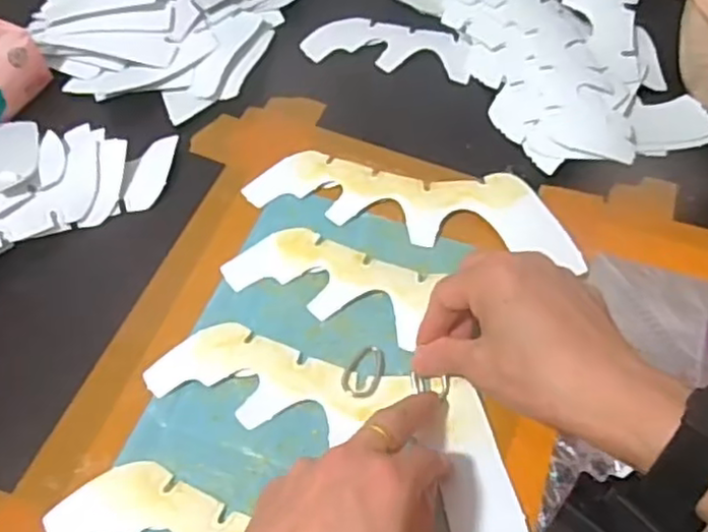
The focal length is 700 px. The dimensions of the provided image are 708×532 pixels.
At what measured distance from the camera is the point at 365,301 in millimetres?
425

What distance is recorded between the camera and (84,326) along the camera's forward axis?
16.68 inches

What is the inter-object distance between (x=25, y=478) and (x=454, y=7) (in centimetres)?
43.9

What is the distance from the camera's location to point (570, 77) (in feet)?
1.61

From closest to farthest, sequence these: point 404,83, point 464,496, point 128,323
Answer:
point 464,496 → point 128,323 → point 404,83

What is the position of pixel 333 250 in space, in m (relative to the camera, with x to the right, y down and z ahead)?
(-0.013, -0.010, 0.442)

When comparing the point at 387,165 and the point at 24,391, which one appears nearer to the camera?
the point at 24,391

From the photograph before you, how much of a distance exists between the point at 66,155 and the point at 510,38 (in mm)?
325

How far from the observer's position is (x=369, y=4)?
0.57 metres

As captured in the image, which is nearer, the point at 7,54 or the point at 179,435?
the point at 179,435

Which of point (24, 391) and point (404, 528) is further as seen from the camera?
point (24, 391)

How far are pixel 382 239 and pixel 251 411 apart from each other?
0.458 ft

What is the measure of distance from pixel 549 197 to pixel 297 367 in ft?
0.67

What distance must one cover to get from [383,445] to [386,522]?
4.7cm

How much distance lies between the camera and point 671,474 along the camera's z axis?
0.29m

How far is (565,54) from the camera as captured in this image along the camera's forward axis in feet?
1.65

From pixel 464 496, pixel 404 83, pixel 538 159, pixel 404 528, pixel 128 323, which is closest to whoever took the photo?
pixel 404 528

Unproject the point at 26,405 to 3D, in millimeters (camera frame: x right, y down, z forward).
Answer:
(-183, 78, 392)

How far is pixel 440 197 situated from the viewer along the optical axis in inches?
18.31

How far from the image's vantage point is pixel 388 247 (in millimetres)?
450

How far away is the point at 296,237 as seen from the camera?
1.472 ft

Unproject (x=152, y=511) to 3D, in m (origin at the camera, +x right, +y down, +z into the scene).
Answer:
(-0.101, 0.123, 0.353)

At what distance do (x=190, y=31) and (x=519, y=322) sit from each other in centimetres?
35.8
